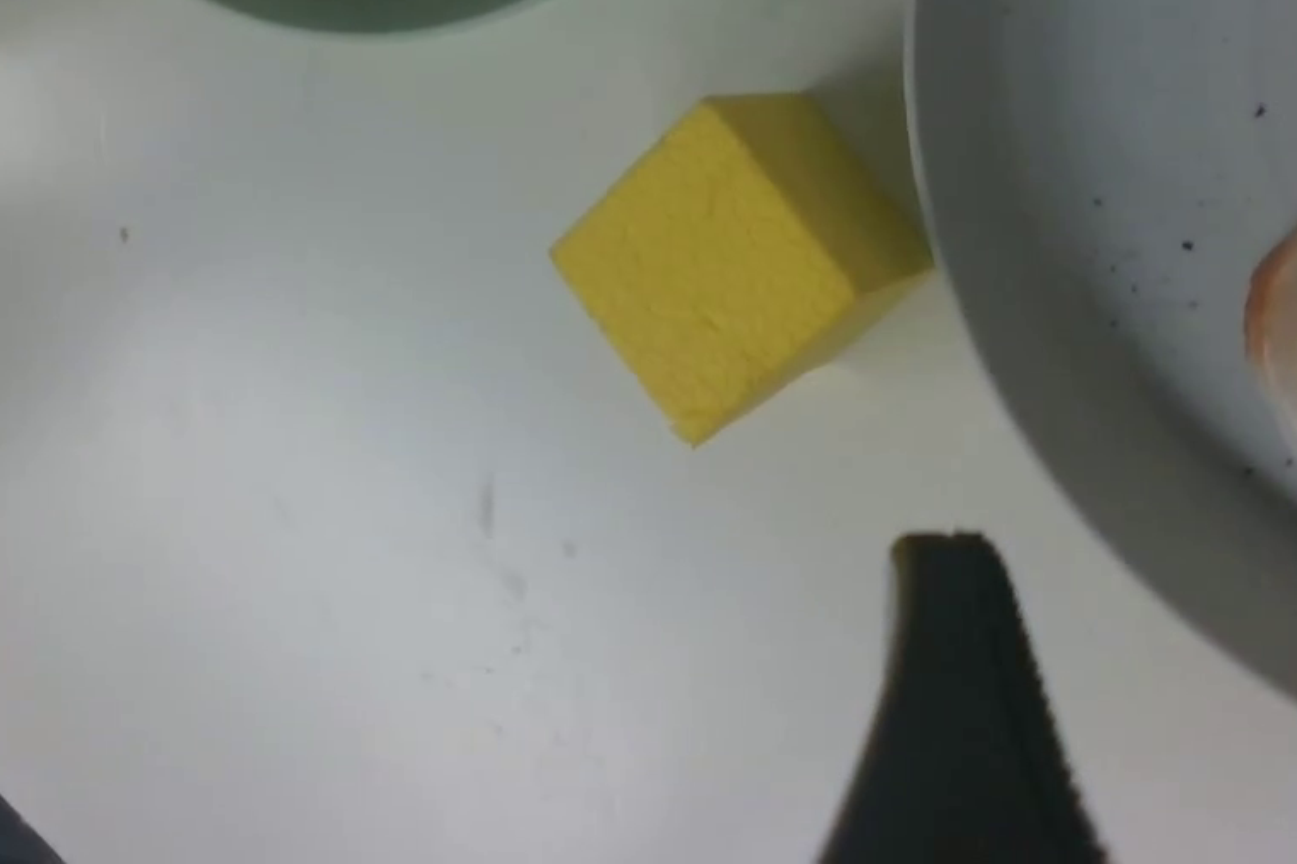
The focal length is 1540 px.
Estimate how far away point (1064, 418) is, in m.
0.210
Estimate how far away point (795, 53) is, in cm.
23.7
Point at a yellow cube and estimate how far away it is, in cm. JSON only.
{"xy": [743, 253], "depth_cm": 20.6}
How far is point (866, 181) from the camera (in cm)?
22.9
